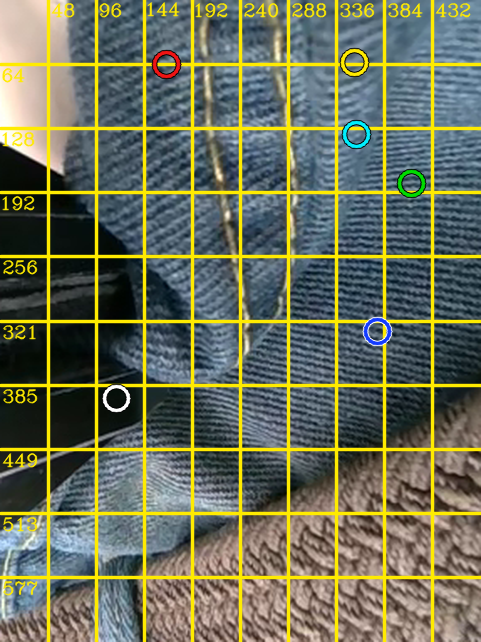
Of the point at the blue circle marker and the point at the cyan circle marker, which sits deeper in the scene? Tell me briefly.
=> The point at the blue circle marker is more distant.
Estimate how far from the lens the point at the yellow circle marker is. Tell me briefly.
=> Depth: 2.3 inches.
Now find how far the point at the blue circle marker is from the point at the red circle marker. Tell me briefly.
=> It's about 1.7 inches.
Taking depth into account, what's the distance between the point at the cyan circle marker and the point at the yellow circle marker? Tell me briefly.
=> 0.3 inches or so.
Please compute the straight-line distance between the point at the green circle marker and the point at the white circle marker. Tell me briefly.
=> I get 1.7 inches.
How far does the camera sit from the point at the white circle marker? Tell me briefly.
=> The depth is 2.8 inches.
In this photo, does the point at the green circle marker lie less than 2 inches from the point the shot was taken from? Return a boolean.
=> False
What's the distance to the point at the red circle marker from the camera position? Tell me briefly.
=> Somewhere near 2.3 inches.
